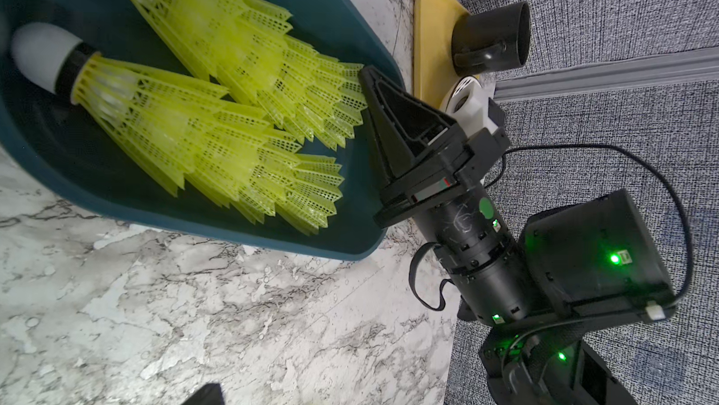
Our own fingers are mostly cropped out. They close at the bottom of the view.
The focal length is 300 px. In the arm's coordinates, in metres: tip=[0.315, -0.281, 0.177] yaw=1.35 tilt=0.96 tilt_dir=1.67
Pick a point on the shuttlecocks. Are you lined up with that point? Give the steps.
Shuttlecocks: pixel (203, 140)
Where the gripper would land, going straight down: (156, 280)
Error right in the picture ≈ 0.016 m
Error up in the picture ≈ 0.078 m
Picture right, in the arm's axes = (cos(yaw), sin(yaw)) = (cos(1.35), sin(1.35)) = (0.219, 0.976)
Picture up, in the arm's axes = (-sin(yaw), cos(yaw)) = (-0.976, 0.219)
Move = error right * picture right + error up * picture up = 0.016 * (0.219, 0.976) + 0.078 * (-0.976, 0.219) = (-0.073, 0.033) m
New position = tip + move = (0.315, -0.281) + (-0.073, 0.033) = (0.242, -0.248) m
Length of the move = sqrt((-0.073)^2 + 0.033^2) = 0.080 m
Lined up (within 0.02 m)? 0.080 >= 0.02, so no
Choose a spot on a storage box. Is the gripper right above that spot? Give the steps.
Storage box: pixel (185, 227)
Where the gripper would land, going straight down: (156, 280)
Error right in the picture ≈ -0.006 m, after correcting for the viewing angle (in raw pixels, the point is right of the landing spot)
Error up in the picture ≈ 0.041 m
Picture right, in the arm's axes = (cos(yaw), sin(yaw)) = (cos(1.35), sin(1.35)) = (0.219, 0.976)
Picture up, in the arm's axes = (-sin(yaw), cos(yaw)) = (-0.976, 0.219)
Move = error right * picture right + error up * picture up = -0.006 * (0.219, 0.976) + 0.041 * (-0.976, 0.219) = (-0.041, 0.003) m
New position = tip + move = (0.315, -0.281) + (-0.041, 0.003) = (0.274, -0.278) m
Length of the move = sqrt((-0.041)^2 + 0.003^2) = 0.041 m
Lined up (within 0.02 m)? 0.041 >= 0.02, so no
